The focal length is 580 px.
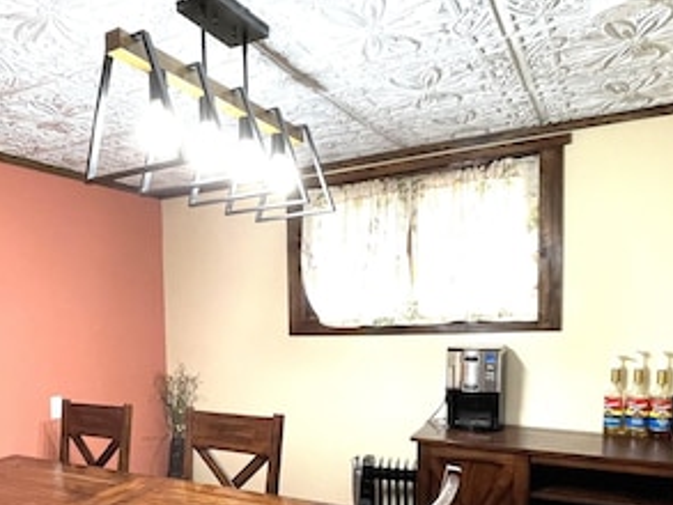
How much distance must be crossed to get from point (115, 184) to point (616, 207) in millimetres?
2608

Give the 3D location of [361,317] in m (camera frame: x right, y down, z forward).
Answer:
(0.10, 0.40, 3.36)

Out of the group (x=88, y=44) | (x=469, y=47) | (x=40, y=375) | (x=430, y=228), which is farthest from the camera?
(x=430, y=228)

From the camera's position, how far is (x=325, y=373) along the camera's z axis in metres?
3.43

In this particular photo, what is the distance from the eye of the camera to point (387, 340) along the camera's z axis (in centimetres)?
331

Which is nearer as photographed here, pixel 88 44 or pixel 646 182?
pixel 88 44

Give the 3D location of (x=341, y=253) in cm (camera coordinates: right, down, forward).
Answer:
(-2, 4, 344)

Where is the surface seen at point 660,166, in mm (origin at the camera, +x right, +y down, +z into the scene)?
(1337, -314, 2983)

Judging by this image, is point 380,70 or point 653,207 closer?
point 380,70

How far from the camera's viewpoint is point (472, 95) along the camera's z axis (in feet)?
8.43

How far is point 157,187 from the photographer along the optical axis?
3.56 metres

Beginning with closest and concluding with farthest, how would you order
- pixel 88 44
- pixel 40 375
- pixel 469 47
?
pixel 88 44 → pixel 469 47 → pixel 40 375

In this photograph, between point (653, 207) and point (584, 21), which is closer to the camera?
point (584, 21)

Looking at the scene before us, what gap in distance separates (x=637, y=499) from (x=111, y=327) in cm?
278

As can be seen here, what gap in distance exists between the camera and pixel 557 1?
1868 millimetres

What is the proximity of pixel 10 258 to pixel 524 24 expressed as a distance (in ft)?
7.82

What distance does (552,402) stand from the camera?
2.99 m

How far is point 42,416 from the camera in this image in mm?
2751

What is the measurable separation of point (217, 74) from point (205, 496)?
146cm

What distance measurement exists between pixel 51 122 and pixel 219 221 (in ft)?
4.78

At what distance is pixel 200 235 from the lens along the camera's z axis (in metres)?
3.80

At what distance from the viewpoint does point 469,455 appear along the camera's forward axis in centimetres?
259

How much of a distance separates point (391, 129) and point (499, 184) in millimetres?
649
